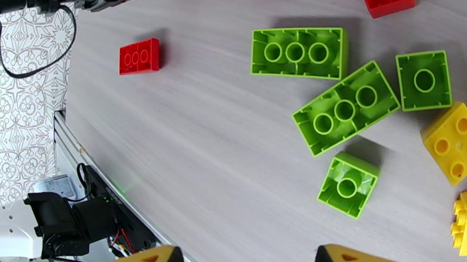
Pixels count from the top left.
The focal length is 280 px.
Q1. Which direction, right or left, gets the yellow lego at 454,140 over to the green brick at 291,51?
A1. left

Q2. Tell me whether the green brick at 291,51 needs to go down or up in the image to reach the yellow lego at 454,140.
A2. down

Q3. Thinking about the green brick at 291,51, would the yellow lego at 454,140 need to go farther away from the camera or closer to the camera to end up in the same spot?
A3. farther

